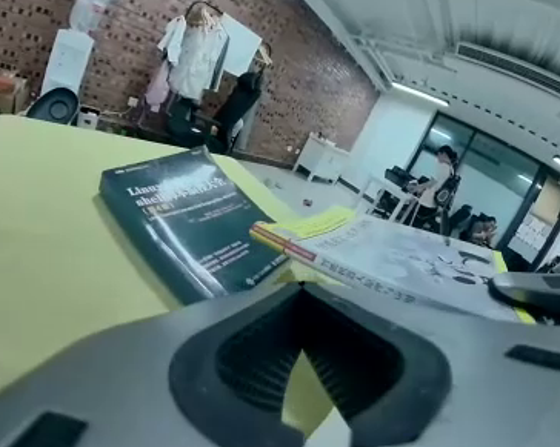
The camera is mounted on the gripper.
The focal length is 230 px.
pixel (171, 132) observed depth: 1.85 metres
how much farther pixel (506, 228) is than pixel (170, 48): 2.07 metres
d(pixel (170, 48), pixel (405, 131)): 4.71 metres
